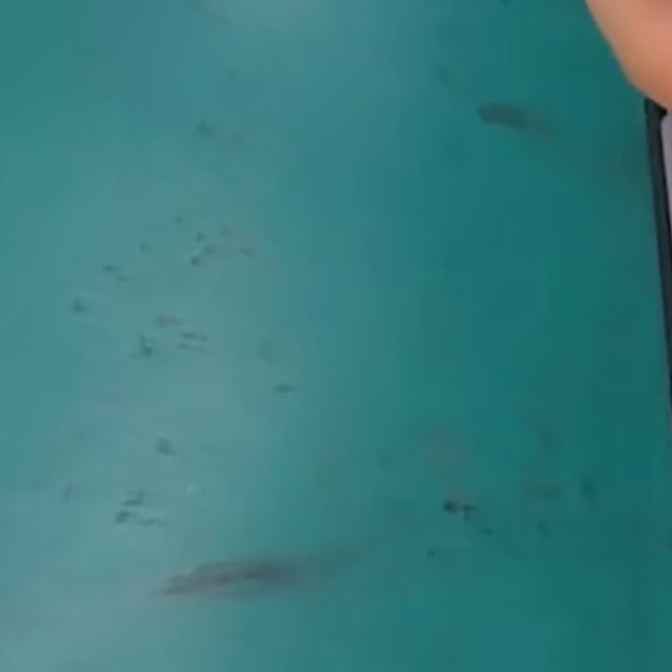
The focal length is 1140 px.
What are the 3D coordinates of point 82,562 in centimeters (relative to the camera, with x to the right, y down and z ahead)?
(-3.6, 3.2, 17.4)

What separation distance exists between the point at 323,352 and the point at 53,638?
56 millimetres

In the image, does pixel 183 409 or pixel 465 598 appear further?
pixel 183 409

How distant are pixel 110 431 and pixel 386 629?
55 millimetres

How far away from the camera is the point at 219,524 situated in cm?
17.2

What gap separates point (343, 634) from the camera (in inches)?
6.33

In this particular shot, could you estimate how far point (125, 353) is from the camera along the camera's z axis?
194 millimetres

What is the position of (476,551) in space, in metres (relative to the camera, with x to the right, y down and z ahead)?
(0.020, 0.030, 0.164)

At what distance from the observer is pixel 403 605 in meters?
0.161

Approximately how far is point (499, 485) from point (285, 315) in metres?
0.047

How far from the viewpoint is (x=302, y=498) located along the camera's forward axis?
0.172 metres

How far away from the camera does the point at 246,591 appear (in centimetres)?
16.6

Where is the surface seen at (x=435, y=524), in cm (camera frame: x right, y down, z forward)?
(1.4, 2.7, 16.6)

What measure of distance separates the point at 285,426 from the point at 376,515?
0.070ft

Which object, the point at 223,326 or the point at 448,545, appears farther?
the point at 223,326

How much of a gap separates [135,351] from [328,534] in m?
0.048

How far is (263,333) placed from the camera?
0.190 meters

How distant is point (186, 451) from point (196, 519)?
0.012 metres

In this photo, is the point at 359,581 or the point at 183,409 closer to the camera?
the point at 359,581

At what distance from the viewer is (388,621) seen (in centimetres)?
16.1

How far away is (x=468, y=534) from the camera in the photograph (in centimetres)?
16.5
